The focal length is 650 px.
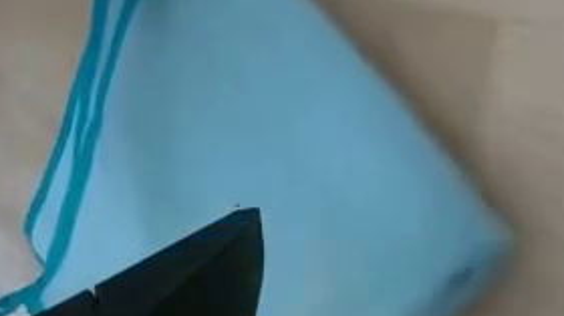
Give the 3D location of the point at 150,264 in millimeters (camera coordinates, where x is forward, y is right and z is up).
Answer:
(87, -16, -13)

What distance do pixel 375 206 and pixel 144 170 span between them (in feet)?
0.390

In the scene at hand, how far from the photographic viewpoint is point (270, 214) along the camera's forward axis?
0.624 ft

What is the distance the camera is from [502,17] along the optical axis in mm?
125

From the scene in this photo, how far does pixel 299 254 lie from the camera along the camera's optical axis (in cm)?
18.1

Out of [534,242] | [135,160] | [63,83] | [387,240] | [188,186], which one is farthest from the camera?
[63,83]

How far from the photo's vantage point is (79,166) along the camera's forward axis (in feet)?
0.968

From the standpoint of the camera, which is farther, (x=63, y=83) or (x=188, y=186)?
(x=63, y=83)

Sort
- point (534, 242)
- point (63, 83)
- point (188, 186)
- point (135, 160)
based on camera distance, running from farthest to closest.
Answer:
1. point (63, 83)
2. point (135, 160)
3. point (188, 186)
4. point (534, 242)

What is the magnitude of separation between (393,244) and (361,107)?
0.034 meters

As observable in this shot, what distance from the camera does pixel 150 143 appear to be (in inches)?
9.69

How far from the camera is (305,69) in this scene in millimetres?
175

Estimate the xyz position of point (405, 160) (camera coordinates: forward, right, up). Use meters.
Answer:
(0.148, 0.029, 0.000)

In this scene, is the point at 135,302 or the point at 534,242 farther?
the point at 534,242

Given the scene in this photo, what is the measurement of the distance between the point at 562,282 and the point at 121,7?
0.197 m

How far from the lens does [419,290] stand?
14.6 cm

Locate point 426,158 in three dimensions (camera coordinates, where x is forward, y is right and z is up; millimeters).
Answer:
(143, 32, 0)

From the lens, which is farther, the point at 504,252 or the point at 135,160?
the point at 135,160

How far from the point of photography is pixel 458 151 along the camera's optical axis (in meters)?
0.136

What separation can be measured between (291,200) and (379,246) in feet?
0.115

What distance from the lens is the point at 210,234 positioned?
9.6 centimetres

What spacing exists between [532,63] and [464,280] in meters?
0.048

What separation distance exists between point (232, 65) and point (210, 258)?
122 millimetres
